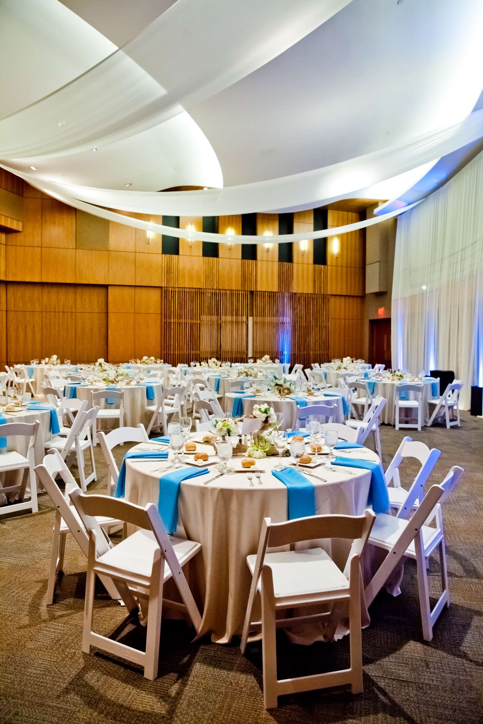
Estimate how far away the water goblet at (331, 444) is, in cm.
289.6
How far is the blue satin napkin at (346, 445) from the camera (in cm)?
316.0
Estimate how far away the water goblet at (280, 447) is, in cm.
315.2
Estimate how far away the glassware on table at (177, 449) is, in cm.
286.5
